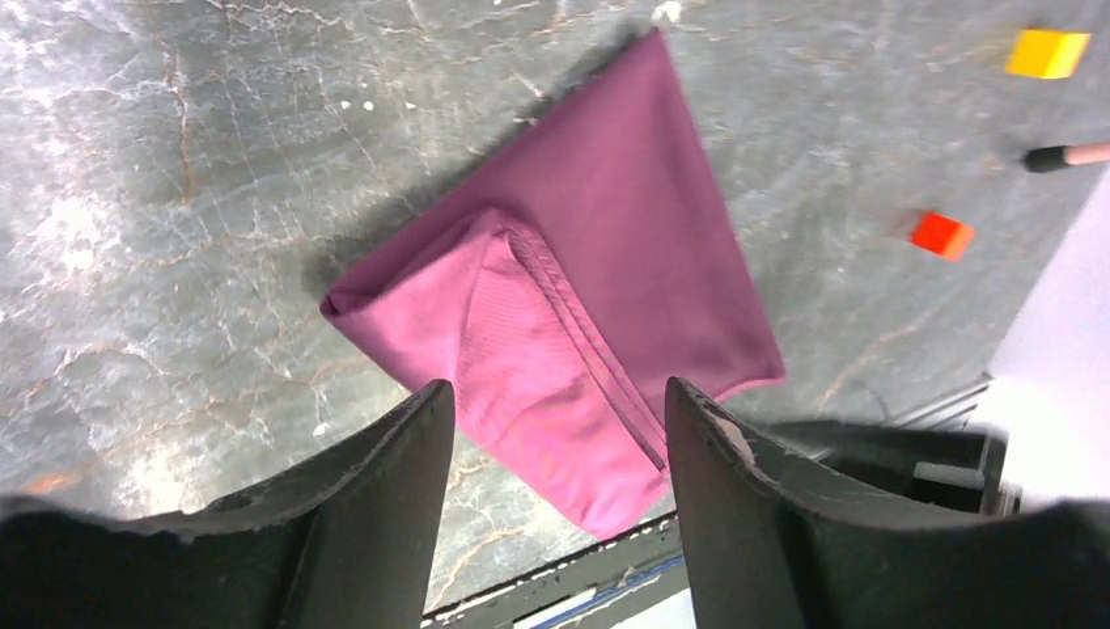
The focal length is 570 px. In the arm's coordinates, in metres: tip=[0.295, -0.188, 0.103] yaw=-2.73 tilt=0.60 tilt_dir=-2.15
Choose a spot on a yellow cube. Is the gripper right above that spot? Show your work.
Yellow cube: pixel (1046, 55)
Going straight down, the gripper lands at: (460, 279)
Offset right in the picture ≈ 0.397 m
Offset up in the picture ≈ 0.045 m
Picture right, in the arm's axes = (cos(yaw), sin(yaw)) = (cos(-2.73), sin(-2.73)) = (-0.916, -0.400)
Picture up, in the arm's axes = (-sin(yaw), cos(yaw)) = (0.400, -0.916)
Move = offset right * picture right + offset up * picture up = 0.397 * (-0.916, -0.400) + 0.045 * (0.400, -0.916) = (-0.346, -0.200) m
Goal = tip + move = (0.295, -0.188) + (-0.346, -0.200) = (-0.051, -0.388) m
Distance to move = sqrt((-0.346)^2 + (-0.200)^2) = 0.400 m
Lined up (within 0.02 m)? 0.400 >= 0.02, so no
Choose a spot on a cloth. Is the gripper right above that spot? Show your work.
Cloth: pixel (556, 294)
Going straight down, the gripper lands at: (460, 279)
Offset right in the picture ≈ 0.041 m
Offset up in the picture ≈ -0.019 m
Picture right, in the arm's axes = (cos(yaw), sin(yaw)) = (cos(-2.73), sin(-2.73)) = (-0.916, -0.400)
Picture up, in the arm's axes = (-sin(yaw), cos(yaw)) = (0.400, -0.916)
Move = offset right * picture right + offset up * picture up = 0.041 * (-0.916, -0.400) + (-0.019) * (0.400, -0.916) = (-0.045, 0.001) m
Goal = tip + move = (0.295, -0.188) + (-0.045, 0.001) = (0.250, -0.187) m
Distance to move = sqrt((-0.045)^2 + 0.001^2) = 0.045 m
Lined up (within 0.02 m)? 0.045 >= 0.02, so no
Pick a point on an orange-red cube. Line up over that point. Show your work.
Orange-red cube: pixel (941, 235)
Going straight down, the gripper lands at: (460, 279)
Offset right in the picture ≈ 0.362 m
Offset up in the picture ≈ -0.071 m (measured parallel to the ground, though from here the point appears above the landing spot)
Picture right, in the arm's axes = (cos(yaw), sin(yaw)) = (cos(-2.73), sin(-2.73)) = (-0.916, -0.400)
Picture up, in the arm's axes = (-sin(yaw), cos(yaw)) = (0.400, -0.916)
Move = offset right * picture right + offset up * picture up = 0.362 * (-0.916, -0.400) + (-0.071) * (0.400, -0.916) = (-0.360, -0.080) m
Goal = tip + move = (0.295, -0.188) + (-0.360, -0.080) = (-0.065, -0.268) m
Distance to move = sqrt((-0.360)^2 + (-0.080)^2) = 0.369 m
Lined up already (within 0.02 m)? 0.369 >= 0.02, so no
